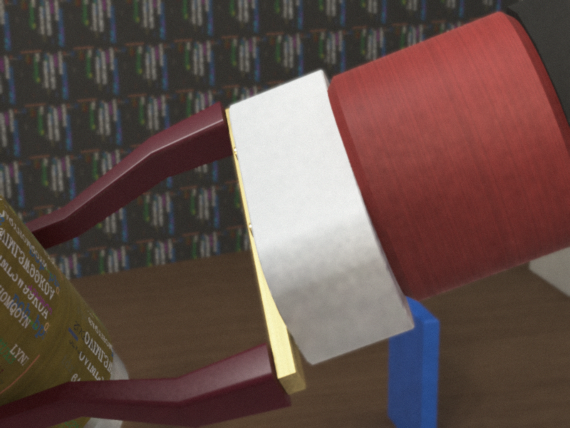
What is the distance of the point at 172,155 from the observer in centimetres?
36.5

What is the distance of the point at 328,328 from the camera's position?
296 millimetres

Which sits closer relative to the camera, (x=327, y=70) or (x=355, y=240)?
(x=355, y=240)

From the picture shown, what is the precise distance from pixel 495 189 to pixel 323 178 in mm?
47

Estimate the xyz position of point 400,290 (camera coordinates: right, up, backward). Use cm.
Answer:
(3.3, -2.2, -30.4)

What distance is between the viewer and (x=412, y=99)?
11.52 inches

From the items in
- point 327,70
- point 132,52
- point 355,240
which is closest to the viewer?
point 355,240

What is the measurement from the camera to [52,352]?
32.3 cm

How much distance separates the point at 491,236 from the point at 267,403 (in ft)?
0.249

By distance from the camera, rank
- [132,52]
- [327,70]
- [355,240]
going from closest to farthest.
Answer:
1. [355,240]
2. [132,52]
3. [327,70]

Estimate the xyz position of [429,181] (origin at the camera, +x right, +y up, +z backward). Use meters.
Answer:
(0.039, 0.009, -0.288)

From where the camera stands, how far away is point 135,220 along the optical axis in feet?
11.759

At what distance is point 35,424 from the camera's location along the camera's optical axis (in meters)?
0.311

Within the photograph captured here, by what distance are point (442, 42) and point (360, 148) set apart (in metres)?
0.042

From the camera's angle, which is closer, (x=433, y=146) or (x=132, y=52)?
(x=433, y=146)

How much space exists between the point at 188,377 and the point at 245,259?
11.209 ft

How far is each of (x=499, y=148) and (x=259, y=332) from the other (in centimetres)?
282.6

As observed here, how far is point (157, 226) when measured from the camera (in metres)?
3.625

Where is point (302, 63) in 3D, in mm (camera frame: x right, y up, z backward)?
(60, 517, -3710)

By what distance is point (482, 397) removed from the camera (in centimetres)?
267.3

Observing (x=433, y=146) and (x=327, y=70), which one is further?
(x=327, y=70)

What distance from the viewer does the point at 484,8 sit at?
13.062ft
